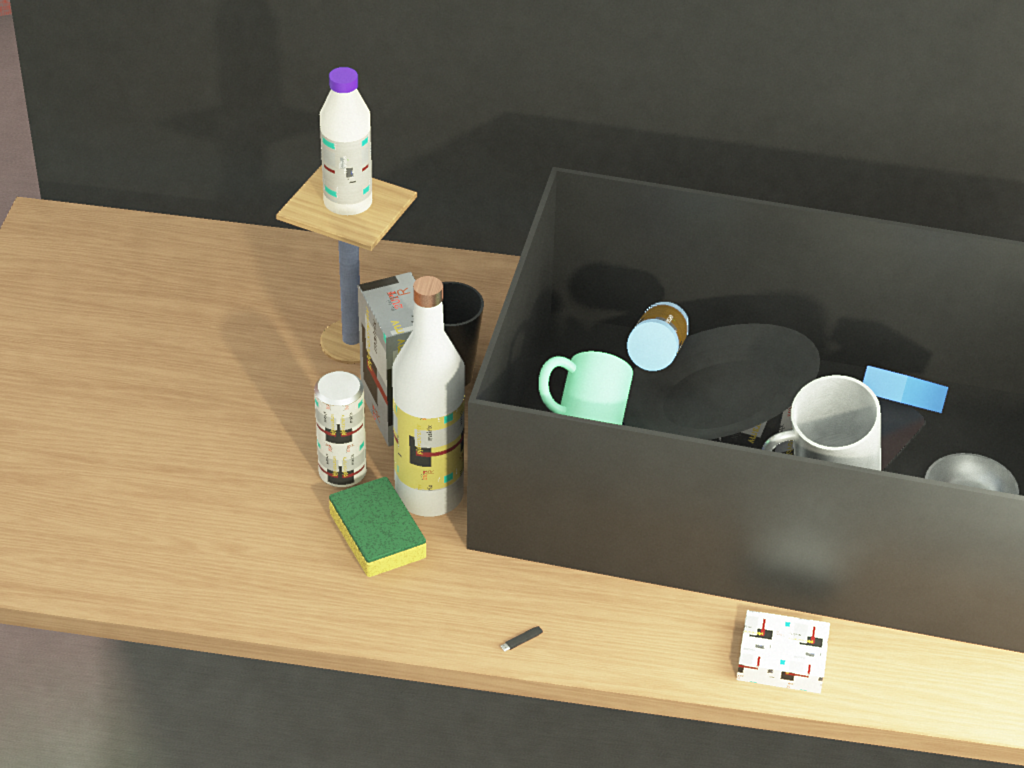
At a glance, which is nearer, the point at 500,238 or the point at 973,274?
the point at 973,274

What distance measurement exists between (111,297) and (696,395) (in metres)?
0.745

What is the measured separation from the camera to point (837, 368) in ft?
8.700

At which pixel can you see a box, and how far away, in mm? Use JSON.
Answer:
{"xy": [783, 651], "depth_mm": 2304}

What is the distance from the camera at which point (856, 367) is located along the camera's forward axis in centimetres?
265.4

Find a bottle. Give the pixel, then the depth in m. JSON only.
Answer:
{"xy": [346, 146], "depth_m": 2.443}

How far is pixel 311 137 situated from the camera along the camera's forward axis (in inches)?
112.10

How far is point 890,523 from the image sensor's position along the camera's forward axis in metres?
2.262

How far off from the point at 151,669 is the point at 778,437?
4.666 feet

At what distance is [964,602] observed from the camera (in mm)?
2313

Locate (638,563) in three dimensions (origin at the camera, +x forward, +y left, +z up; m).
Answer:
(2.387, -0.134, -0.190)

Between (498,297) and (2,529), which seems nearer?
(2,529)

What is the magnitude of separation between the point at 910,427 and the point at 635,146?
555 mm

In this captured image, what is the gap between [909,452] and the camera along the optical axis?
2552mm

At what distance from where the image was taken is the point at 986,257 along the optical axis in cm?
250.6

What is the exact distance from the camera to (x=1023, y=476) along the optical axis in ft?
8.295

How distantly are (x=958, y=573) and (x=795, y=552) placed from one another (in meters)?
0.166

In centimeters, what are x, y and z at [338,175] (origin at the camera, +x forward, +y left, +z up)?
(247.1, 19.0, 22.9)

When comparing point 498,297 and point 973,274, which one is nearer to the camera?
point 973,274
